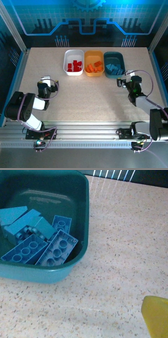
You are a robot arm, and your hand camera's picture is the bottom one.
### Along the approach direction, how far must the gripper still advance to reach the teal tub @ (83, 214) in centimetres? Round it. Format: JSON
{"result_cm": 17}

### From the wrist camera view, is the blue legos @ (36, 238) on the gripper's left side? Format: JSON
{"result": true}

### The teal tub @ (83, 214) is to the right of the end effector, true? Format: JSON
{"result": true}

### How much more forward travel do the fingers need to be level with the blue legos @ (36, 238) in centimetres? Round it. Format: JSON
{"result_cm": 15}

